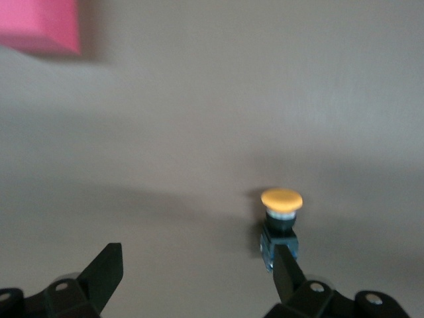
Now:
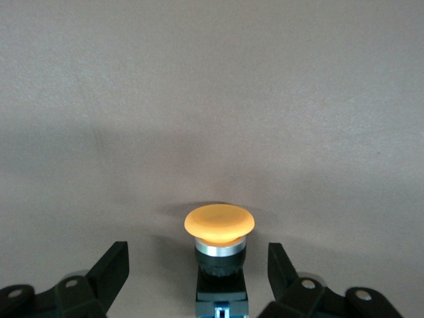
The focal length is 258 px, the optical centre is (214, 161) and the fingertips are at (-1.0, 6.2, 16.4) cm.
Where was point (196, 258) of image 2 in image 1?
[267, 219]
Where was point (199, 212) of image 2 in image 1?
[268, 193]
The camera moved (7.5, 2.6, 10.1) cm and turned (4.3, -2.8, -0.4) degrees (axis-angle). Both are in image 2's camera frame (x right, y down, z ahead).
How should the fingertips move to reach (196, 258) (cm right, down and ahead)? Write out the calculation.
Same point in image 1: (267, 219)
Lens distortion: small
Without the rotation = (267, 219) rotated by (-4.3, 2.8, 0.4) degrees = (281, 241)
Disparity in x = 281 - 196 = 85 px
Pixels from centre = 281 - 214 = 67 px
Depth = (focal length · move right - pixels from centre · move ahead) / disparity = (258 · 7.5 - 67 · 10.1) / 85 = (1935 - 676.7) / 85 = 1258.3 / 85 = 14.8 cm
Right of the camera = (x - centre x) · depth / focal length = (196 - 214) · 14.8 / 258 = -1.0 cm
Down from the camera = (y - centre y) · depth / focal length = (258 - 161) · 14.8 / 258 = 5.6 cm
Offset = (right, down, depth) - fingertips = (-1.0, 5.6, 14.8) - (-1.0, 6.2, 16.4) = (0.0, -0.6, -1.6) cm
If I closed now, would that point be between the fingertips? yes
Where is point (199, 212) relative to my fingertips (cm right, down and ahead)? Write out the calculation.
Same point in image 1: (268, 193)
Lens distortion: small
Without the rotation = (268, 193) rotated by (-4.3, 2.8, 0.4) degrees = (282, 214)
Disparity in x = 282 - 199 = 83 px
Pixels from centre = 282 - 214 = 68 px
Depth = (focal length · move right - pixels from centre · move ahead) / disparity = (258 · 7.5 - 68 · 10.1) / 83 = (1935 - 686.8) / 83 = 1248.2 / 83 = 15.0 cm
Right of the camera = (x - centre x) · depth / focal length = (199 - 214) · 15.0 / 258 = -0.9 cm
Down from the camera = (y - centre y) · depth / focal length = (212 - 161) · 15.0 / 258 = 3.0 cm
Offset = (right, down, depth) - fingertips = (-0.9, 3.0, 15.0) - (-1.0, 6.2, 16.4) = (0.1, -3.2, -1.4) cm
If I closed now, would that point be between the fingertips? no
